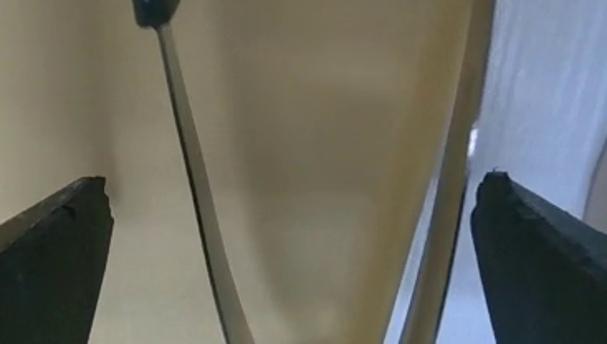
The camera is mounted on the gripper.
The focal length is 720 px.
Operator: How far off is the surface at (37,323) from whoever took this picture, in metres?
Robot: Its depth is about 0.109 m.
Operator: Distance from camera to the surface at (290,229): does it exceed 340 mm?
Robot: no
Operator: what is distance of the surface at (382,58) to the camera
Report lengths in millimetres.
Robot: That's 147 mm.
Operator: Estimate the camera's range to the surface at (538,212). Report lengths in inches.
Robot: About 4.7 in.
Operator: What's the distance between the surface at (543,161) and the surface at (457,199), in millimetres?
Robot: Roughly 21 mm.
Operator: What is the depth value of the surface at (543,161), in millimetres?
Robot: 160 mm, roughly.
